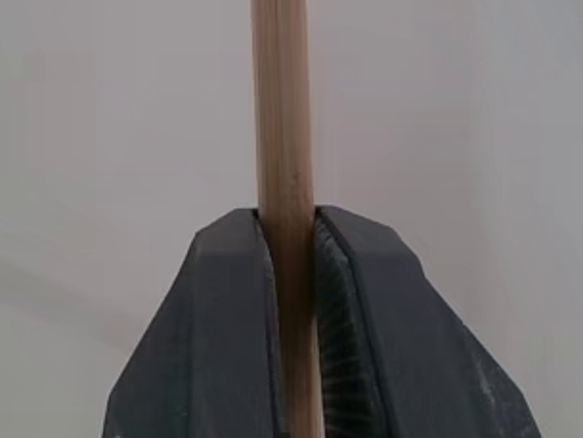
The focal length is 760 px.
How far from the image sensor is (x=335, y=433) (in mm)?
79

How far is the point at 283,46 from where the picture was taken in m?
0.098

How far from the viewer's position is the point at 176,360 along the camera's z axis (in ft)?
0.224

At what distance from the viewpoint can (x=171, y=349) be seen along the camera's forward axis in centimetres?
7.0

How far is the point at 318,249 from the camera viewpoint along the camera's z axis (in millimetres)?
92

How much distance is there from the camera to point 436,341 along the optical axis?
0.071 metres

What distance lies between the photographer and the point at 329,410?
0.271 ft

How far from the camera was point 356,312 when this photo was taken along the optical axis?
7.4 cm

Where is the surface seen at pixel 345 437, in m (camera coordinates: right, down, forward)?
(0.005, 0.021, 0.075)

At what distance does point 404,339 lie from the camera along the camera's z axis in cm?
7.1

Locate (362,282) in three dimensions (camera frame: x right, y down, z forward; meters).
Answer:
(0.007, 0.006, 0.076)
